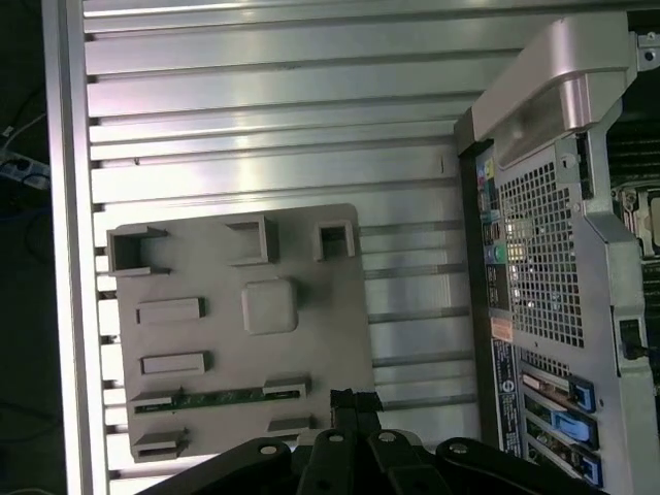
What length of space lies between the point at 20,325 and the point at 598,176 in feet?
4.71

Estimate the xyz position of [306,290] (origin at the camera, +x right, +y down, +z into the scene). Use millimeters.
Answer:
(-19, 32, 363)

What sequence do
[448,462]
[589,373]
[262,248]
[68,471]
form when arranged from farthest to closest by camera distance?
1. [68,471]
2. [262,248]
3. [589,373]
4. [448,462]

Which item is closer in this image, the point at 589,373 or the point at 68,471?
the point at 589,373

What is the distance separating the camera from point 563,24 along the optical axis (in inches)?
8.26

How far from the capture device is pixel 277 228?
365 mm

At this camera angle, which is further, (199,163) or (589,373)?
(199,163)

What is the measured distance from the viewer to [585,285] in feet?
0.73

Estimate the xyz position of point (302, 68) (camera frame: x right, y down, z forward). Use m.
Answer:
(-0.024, -0.171, 0.376)

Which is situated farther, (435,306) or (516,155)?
(435,306)

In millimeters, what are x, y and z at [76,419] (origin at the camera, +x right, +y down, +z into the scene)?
(-223, 147, 359)

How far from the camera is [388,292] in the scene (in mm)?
370

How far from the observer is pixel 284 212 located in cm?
36.6

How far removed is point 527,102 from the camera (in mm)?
244

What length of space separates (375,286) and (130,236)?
0.21 metres

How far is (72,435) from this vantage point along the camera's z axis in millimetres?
358

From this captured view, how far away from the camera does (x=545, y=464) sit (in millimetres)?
315

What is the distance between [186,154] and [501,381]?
34.5 cm

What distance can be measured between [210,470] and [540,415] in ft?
0.99

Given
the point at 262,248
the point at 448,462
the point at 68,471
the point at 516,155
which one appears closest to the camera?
the point at 448,462

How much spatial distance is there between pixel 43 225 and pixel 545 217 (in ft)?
4.40

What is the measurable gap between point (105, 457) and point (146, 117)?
0.31m

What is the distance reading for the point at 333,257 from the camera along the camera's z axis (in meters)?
0.36
